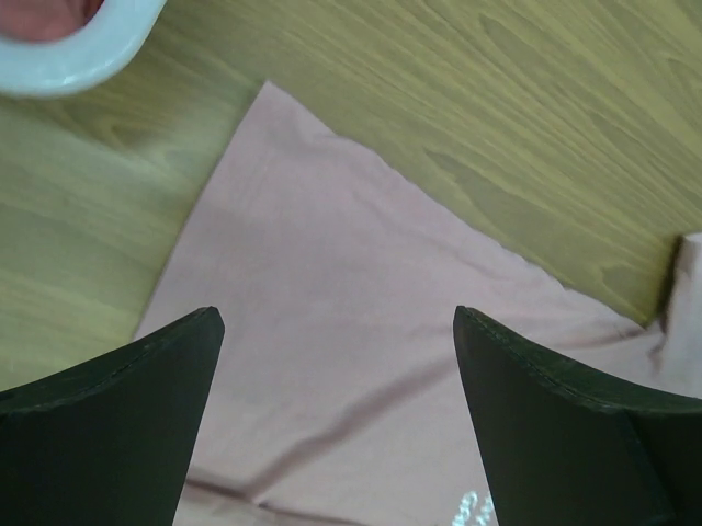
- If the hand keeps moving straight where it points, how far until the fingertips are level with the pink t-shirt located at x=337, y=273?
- 0.091 meters
